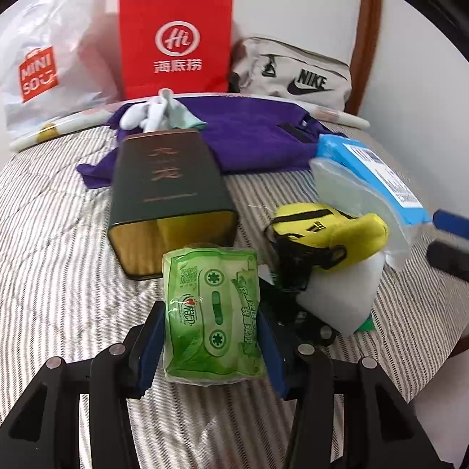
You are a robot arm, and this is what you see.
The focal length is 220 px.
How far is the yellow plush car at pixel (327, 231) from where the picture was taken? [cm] 11.6 cm
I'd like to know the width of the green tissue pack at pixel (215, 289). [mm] 47 mm
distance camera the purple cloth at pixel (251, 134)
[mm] 310 mm
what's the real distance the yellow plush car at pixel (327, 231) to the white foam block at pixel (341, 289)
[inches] 1.5 in
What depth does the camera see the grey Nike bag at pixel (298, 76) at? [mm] 362 mm
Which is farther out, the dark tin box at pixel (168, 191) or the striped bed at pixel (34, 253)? the striped bed
